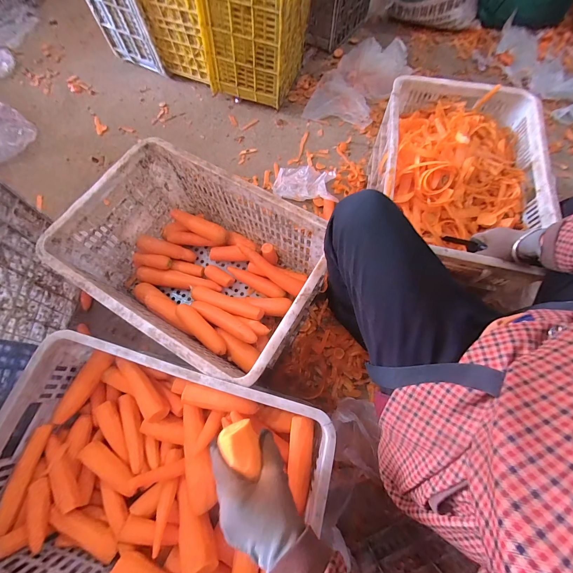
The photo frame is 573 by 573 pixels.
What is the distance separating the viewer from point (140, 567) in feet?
1.340

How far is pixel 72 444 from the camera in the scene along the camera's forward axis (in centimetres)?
49.9

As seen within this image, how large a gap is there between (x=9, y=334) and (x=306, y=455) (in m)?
0.641

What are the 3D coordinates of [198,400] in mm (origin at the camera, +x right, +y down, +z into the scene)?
(-151, 197, 465)

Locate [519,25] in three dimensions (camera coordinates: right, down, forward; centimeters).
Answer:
(96.9, -108.2, 112.6)

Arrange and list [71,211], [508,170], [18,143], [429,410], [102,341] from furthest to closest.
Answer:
[18,143], [508,170], [71,211], [102,341], [429,410]

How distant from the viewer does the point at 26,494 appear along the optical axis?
445 mm

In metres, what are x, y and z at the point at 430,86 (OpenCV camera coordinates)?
(0.374, -0.519, 0.705)

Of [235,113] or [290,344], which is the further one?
[235,113]

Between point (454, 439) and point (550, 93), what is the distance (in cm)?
142.8

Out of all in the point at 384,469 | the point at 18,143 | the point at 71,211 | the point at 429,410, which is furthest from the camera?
the point at 18,143

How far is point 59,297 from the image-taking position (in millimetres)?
693

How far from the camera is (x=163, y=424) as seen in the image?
1.656 feet

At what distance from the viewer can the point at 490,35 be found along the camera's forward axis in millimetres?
1163

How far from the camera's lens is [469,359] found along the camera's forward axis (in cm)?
32.3

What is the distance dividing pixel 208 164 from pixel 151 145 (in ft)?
0.520

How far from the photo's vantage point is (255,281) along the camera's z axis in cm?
74.3

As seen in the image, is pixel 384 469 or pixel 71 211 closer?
pixel 384 469

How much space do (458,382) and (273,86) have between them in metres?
1.066

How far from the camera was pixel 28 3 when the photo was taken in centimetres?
129.1

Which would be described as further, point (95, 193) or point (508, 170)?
point (508, 170)

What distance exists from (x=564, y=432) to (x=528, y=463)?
36mm

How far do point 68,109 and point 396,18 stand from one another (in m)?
1.408
